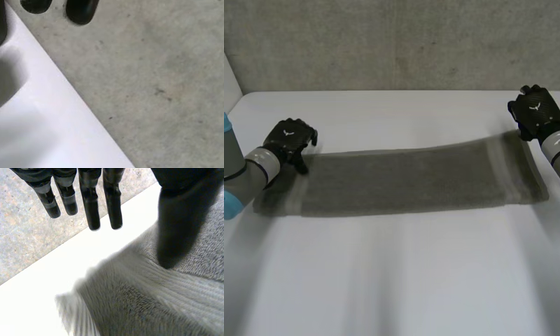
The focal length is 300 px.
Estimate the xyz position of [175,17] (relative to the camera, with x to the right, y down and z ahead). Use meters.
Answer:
(0.098, -0.103, 0.473)

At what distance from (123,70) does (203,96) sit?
0.409ft

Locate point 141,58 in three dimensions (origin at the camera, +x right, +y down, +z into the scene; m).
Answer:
(0.047, -0.041, 0.487)

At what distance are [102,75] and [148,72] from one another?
0.073 meters

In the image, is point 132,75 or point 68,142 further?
point 132,75

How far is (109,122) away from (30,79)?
16.8 centimetres

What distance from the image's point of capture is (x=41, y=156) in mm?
315

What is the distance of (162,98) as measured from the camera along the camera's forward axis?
19.27 inches

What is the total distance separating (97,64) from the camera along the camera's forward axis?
49.9 cm

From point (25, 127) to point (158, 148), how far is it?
249 millimetres

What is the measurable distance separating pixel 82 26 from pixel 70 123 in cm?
17.2

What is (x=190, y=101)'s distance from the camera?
0.484 m

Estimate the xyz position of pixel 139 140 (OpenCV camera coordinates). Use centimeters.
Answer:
(4.2, 8.9, 50.2)

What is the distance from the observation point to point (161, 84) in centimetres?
48.7

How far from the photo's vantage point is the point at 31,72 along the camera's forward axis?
0.407 m

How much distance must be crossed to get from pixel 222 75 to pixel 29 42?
30.0cm

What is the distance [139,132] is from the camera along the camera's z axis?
500mm

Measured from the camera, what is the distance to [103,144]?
1.487 feet

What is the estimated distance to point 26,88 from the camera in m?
0.367

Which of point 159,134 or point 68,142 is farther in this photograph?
point 159,134
